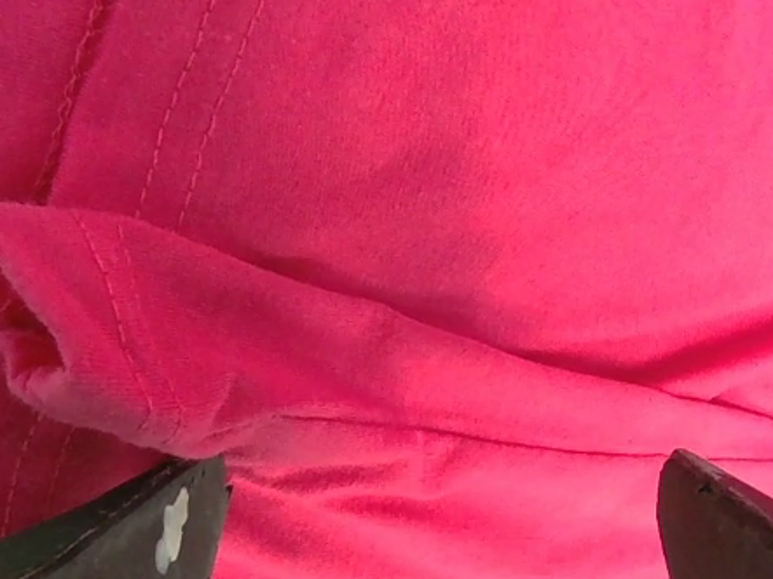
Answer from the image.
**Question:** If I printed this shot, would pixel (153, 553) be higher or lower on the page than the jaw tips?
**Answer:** Lower.

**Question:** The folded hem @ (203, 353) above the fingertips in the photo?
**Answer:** Yes.

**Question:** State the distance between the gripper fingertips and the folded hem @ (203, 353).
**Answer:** 1.9 inches.

